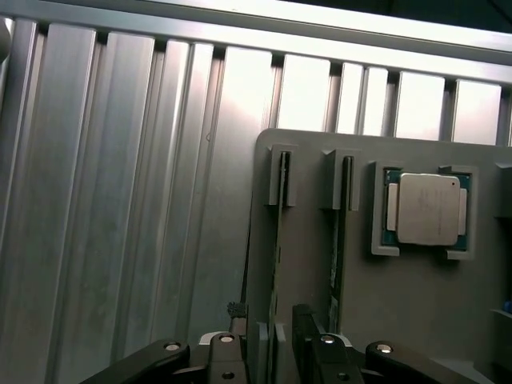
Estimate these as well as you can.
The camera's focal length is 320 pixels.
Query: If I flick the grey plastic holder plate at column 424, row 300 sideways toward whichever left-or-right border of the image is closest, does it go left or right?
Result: right
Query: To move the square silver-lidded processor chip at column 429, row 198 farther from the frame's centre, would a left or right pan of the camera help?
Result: left
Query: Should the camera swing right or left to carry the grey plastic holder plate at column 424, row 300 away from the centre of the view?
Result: left
